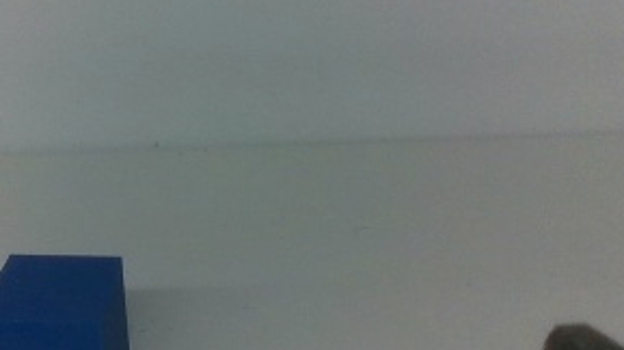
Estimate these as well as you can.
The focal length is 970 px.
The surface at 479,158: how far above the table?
0 in.

